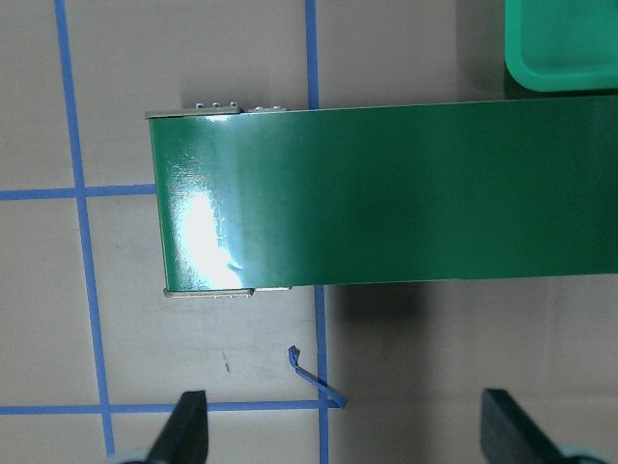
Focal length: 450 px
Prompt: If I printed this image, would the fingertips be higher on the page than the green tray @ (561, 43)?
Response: No.

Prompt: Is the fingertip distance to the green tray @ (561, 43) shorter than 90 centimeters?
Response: Yes.

